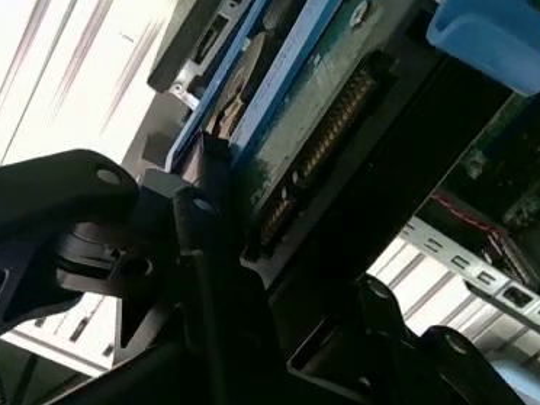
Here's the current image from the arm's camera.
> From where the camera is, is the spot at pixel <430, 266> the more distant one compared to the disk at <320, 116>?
yep
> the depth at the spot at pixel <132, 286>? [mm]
roughly 109 mm
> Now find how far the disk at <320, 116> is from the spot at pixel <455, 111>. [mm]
roughly 25 mm
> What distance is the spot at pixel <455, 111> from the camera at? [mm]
roughly 105 mm
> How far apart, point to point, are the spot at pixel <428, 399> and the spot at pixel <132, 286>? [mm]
roughly 57 mm
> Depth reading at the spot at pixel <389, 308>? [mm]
roughly 123 mm
